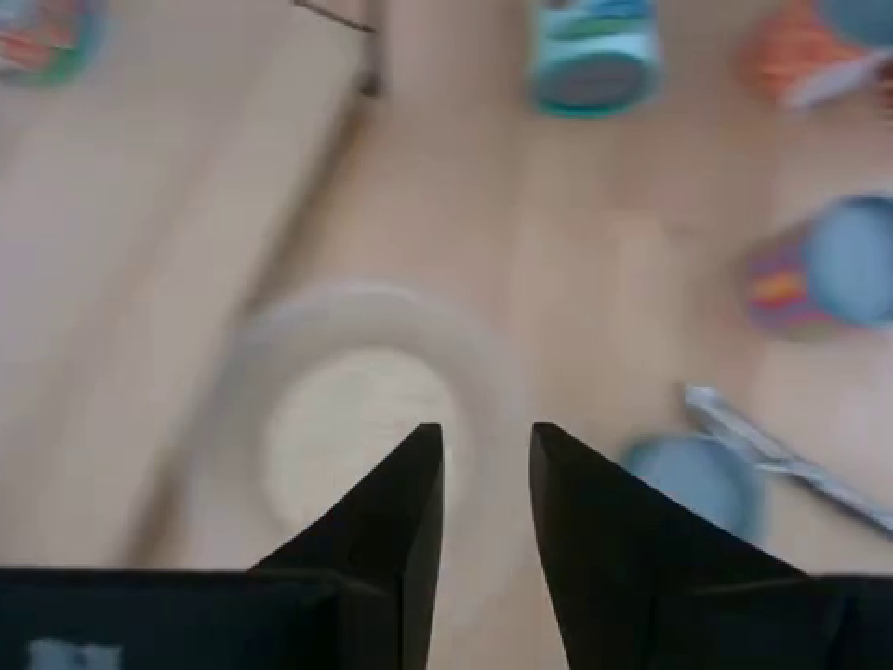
Q1. Could you tell me the side and height adjustment to line the gripper up with the teal can seen at x=594, y=36? Answer in cm.
A1. 6.7 centimetres right, 9.4 centimetres up

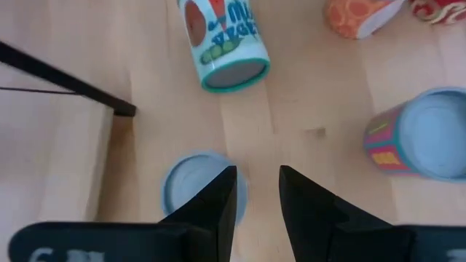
Q2. Could you tell me the side and height adjustment to line the gripper up with the can seen at x=228, y=51? Answer in cm.
A2. 1.5 centimetres left, 5.3 centimetres up

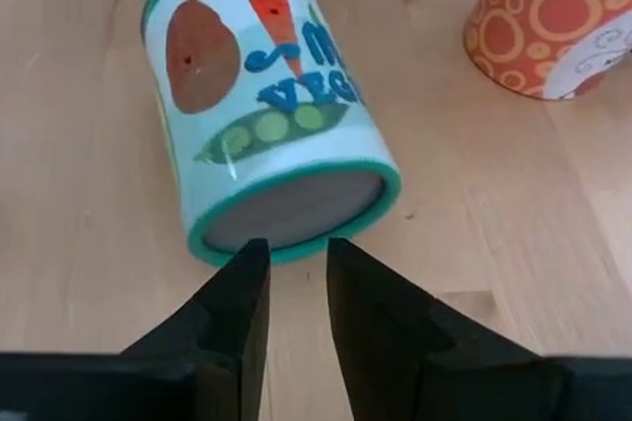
Q3. Could you tell me the side and height adjustment to line the gripper up with the can seen at x=287, y=174? Answer in cm.
A3. 0.2 centimetres left, 1.9 centimetres up

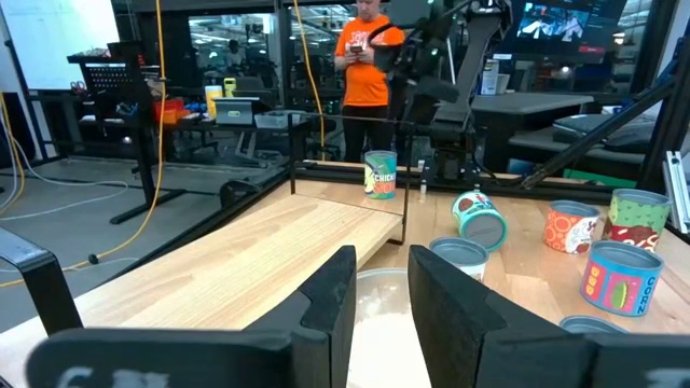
Q4. Could you tell me the side and height adjustment to line the gripper up with the bowl seen at x=386, y=359? Answer in cm.
A4. 2.2 centimetres right, 17.4 centimetres down

